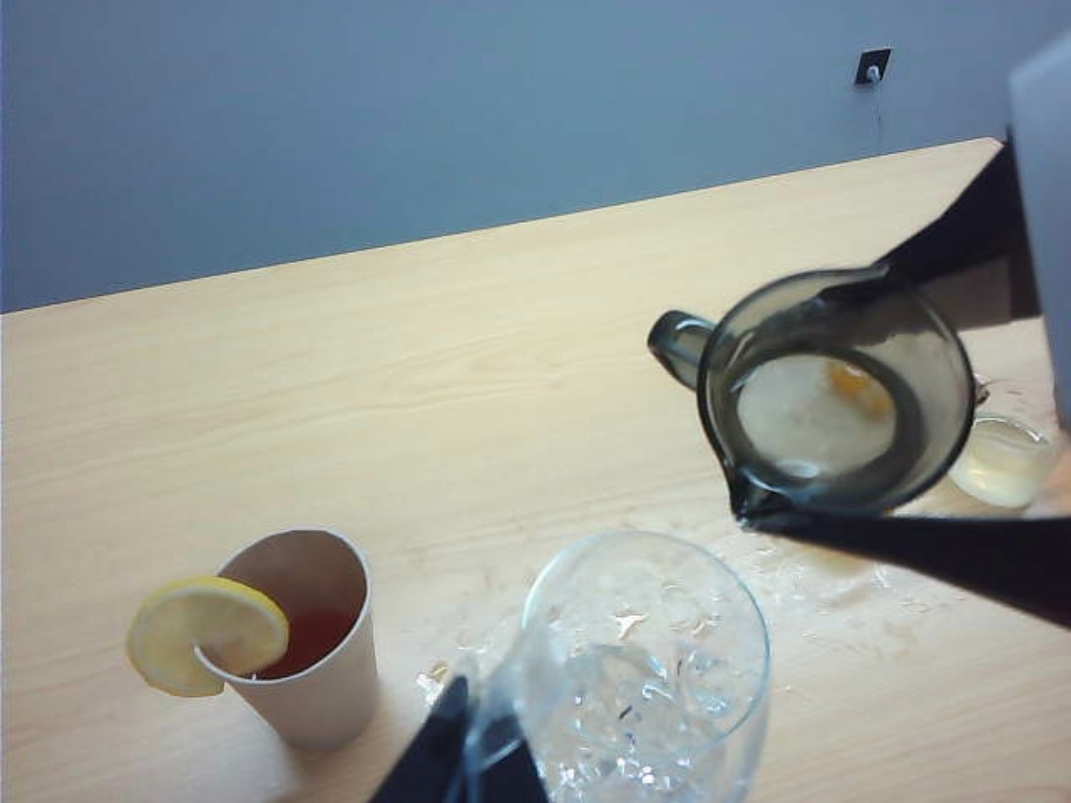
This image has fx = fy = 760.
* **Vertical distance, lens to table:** 15 inches
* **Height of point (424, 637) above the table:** 0 inches
